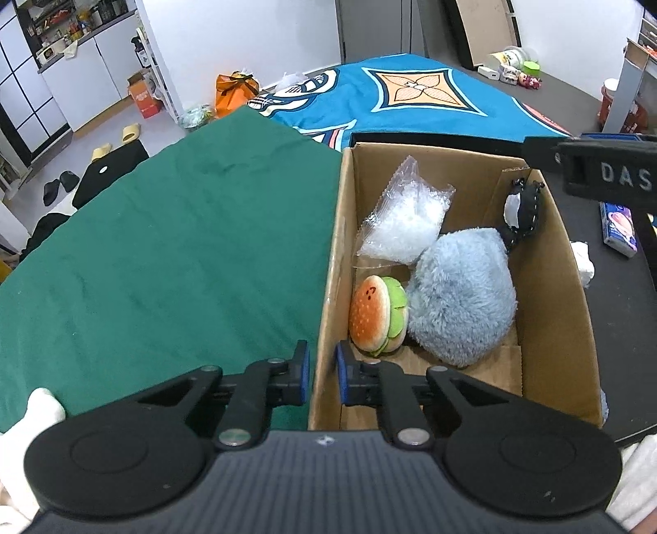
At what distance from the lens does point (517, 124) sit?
1.203 feet

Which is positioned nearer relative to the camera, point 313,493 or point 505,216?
point 313,493

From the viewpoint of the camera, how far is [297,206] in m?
0.325

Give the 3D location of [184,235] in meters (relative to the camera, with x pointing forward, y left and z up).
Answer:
(0.324, 0.161, 0.045)

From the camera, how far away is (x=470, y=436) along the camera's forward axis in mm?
55

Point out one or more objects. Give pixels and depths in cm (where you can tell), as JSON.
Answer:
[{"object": "green cloth", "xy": [164, 247], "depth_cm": 31.9}, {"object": "cardboard box", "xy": [329, 288], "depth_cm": 14.7}, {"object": "burger toy", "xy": [376, 314], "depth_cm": 18.6}, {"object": "fluffy grey-blue plush", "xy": [464, 296], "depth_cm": 15.8}, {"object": "blue tissue pack", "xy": [620, 226]}, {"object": "clear plastic bag", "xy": [405, 222]}]

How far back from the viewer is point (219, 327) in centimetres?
25.8

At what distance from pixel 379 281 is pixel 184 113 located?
133.7 centimetres

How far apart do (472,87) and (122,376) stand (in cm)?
66.6

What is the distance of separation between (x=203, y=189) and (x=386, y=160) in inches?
10.02

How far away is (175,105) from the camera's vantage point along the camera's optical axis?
1.161 meters

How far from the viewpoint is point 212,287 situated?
282 millimetres

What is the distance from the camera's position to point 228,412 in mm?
68

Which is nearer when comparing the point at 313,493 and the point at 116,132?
the point at 313,493

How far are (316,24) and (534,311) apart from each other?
1.606 m

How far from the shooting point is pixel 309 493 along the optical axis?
4.3 centimetres

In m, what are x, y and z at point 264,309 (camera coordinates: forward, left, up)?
(0.263, 0.052, -0.031)

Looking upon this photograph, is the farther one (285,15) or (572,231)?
(285,15)
